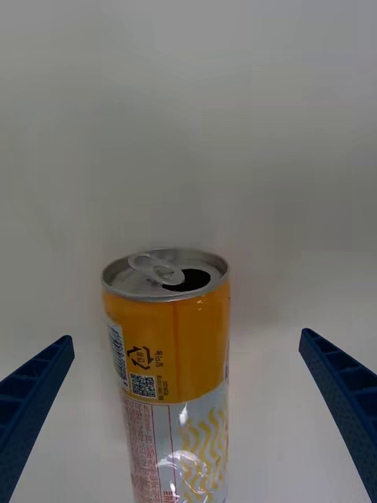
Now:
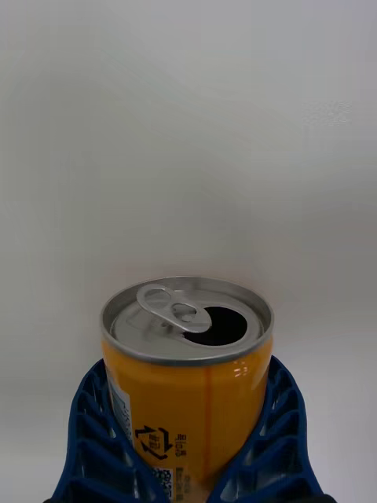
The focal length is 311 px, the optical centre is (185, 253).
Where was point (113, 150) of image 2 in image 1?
[117, 178]
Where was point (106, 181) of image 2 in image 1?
[113, 201]
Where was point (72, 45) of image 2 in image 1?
[83, 99]
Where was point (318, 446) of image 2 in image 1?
[294, 412]
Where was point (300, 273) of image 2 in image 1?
[270, 271]
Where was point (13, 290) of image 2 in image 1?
[42, 289]
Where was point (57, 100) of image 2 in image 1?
[72, 141]
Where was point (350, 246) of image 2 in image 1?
[310, 248]
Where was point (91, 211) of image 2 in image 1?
[102, 225]
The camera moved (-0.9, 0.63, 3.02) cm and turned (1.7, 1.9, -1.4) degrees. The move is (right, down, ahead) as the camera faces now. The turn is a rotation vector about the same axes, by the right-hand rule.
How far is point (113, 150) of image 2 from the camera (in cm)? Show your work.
Match in image 1: (117, 178)
Lens distortion: small
Corrected for the turn = (117, 178) rotated by (-1.7, -1.9, 1.4) degrees = (108, 185)
Disparity in y = 185 - 150 = 35 px
Pixels from centre = 185 - 253 = -68 px
Depth = (focal length · move down - pixels from centre · move ahead) / disparity = (311 · 0.63 - (-68) · 3.02) / 35 = (195.93 - (-205.36)) / 35 = 401.29 / 35 = 11.5 cm
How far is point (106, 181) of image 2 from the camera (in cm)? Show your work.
Match in image 1: (113, 201)
Lens distortion: small
Corrected for the turn = (113, 201) rotated by (-1.7, -1.9, 1.4) degrees = (104, 208)
Disparity in y = 208 - 181 = 27 px
Pixels from centre = 208 - 253 = -45 px
Depth = (focal length · move down - pixels from centre · move ahead) / disparity = (311 · 0.63 - (-45) · 3.02) / 27 = (195.93 - (-135.9)) / 27 = 331.83 / 27 = 12.3 cm
